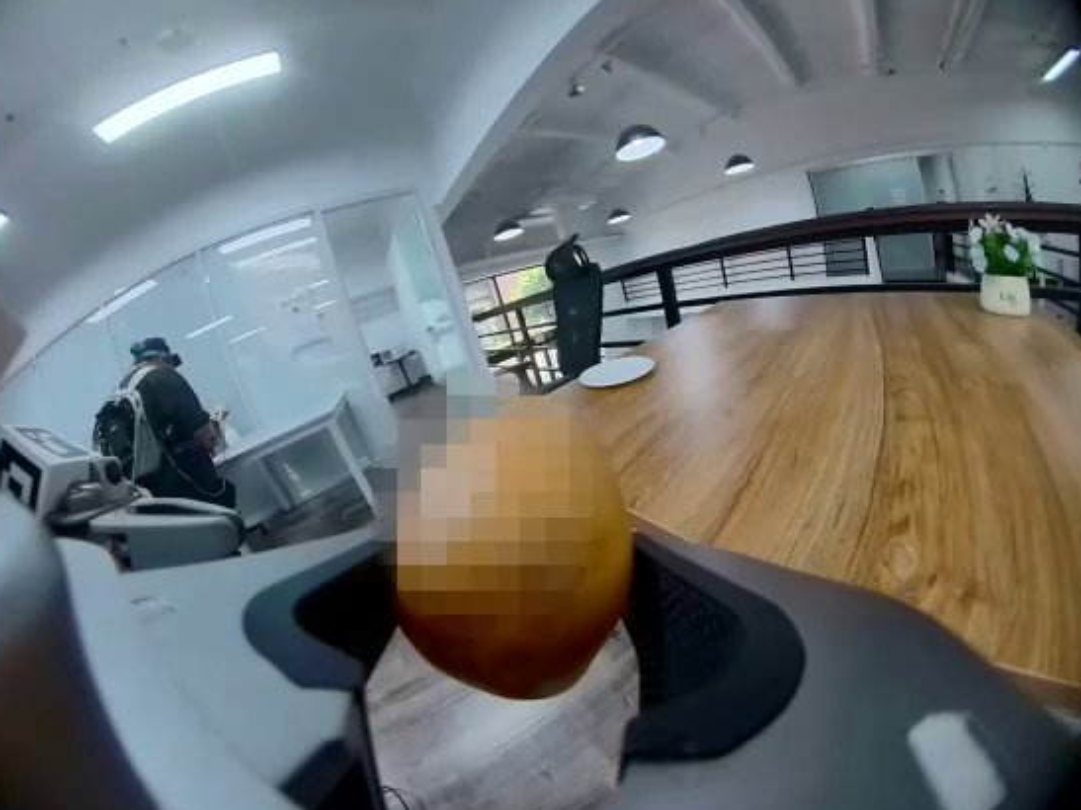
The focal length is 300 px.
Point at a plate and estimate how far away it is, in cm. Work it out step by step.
Position in the image: (621, 370)
Opposite edges: (582, 382), (652, 362)
Apparent span = √((652 - 582)² + (382 - 362)²) = 73 px
Physical span ≈ 14.8 cm
Depth = focal length · physical span / apparent span = 300 · 14.8 / 73 = 60.8 cm
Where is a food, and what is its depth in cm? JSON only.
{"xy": [516, 542], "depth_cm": 6.5}
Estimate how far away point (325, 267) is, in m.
2.23
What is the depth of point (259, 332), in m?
2.04
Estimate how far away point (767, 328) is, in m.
0.54
